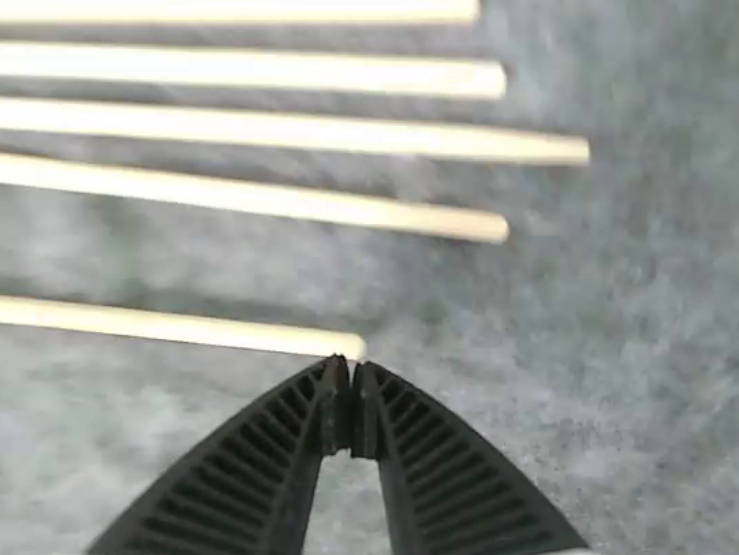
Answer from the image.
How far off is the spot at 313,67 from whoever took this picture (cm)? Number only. 12.5
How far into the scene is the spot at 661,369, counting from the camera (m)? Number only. 0.148
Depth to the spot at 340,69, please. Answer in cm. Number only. 12.5
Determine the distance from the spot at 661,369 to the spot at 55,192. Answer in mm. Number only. 142
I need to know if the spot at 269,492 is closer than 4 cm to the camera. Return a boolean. false
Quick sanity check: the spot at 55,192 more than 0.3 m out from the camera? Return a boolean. false
